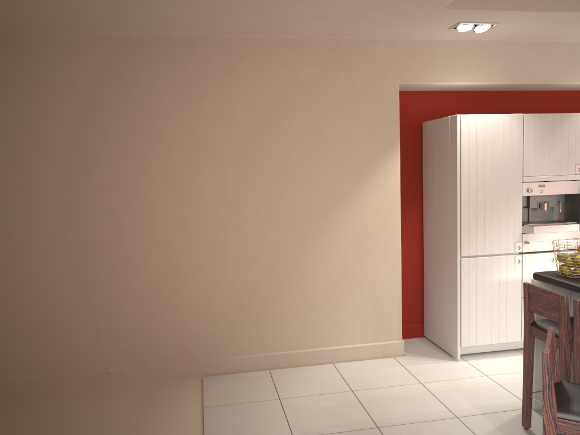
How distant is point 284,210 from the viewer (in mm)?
4562

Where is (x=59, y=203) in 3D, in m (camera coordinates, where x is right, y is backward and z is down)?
(-1.94, -4.22, -0.10)

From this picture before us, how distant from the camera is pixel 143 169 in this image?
432 cm

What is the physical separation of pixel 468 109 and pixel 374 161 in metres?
1.37

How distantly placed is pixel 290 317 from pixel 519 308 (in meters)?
2.16

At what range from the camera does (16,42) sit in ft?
13.3

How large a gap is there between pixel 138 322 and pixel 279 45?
2.73 m

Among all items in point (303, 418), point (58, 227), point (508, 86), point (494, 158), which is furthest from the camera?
point (508, 86)

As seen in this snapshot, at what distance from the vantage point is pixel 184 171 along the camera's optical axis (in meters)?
4.38

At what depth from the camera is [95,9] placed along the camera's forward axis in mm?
3569

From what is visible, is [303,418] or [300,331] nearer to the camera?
[303,418]

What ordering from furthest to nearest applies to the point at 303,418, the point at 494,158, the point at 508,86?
the point at 508,86 > the point at 494,158 > the point at 303,418

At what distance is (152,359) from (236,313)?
839 mm

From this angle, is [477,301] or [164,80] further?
[477,301]

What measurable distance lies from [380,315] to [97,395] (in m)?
2.62

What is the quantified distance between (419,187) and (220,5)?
109 inches

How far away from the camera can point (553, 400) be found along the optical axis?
214cm

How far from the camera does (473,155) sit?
4.53 metres

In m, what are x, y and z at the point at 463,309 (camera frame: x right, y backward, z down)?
(1.60, -4.63, 0.88)

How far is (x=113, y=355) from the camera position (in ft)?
14.4

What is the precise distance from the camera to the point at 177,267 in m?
4.43

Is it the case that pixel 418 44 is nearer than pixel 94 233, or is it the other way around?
pixel 94 233

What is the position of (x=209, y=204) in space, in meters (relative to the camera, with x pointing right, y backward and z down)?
(-0.71, -4.44, -0.09)
